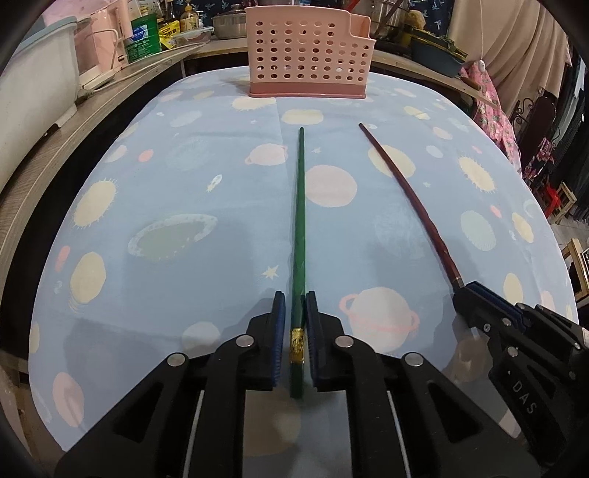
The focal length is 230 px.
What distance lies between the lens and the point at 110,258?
136 mm

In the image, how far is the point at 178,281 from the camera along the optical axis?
132mm

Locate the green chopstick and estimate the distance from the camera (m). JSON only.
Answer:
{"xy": [300, 228], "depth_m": 0.156}

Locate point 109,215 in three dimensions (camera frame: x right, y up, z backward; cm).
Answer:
(-17.4, 2.1, -15.8)

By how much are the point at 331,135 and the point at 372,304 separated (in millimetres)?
180

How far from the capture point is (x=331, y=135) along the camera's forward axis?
22.5 centimetres

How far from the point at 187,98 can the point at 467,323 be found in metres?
0.452

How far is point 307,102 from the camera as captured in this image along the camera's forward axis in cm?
27.4

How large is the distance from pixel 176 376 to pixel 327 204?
5.85 inches

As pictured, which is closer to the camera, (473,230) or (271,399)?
(271,399)

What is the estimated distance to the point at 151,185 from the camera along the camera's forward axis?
0.584 ft

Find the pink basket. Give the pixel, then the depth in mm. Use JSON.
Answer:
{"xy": [309, 55], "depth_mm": 235}

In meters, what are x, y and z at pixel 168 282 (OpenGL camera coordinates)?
(-0.084, -0.029, -0.131)

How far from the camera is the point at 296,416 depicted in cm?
9.3

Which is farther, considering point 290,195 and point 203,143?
point 203,143

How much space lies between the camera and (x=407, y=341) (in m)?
0.116

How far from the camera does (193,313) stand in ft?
0.399

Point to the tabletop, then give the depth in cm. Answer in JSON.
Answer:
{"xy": [183, 183], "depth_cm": 17.9}

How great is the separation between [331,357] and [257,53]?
341mm

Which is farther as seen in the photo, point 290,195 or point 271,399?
point 290,195
